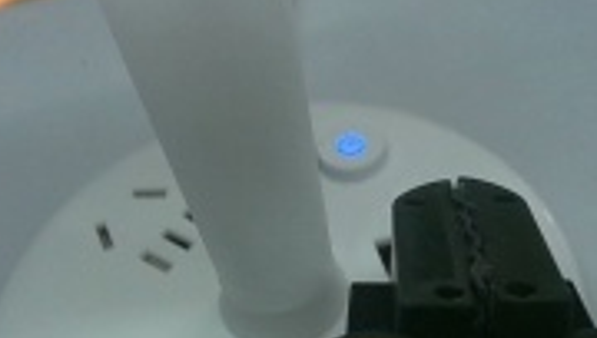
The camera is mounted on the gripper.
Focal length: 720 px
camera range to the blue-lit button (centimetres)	16.3
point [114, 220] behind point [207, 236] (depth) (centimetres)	4.2
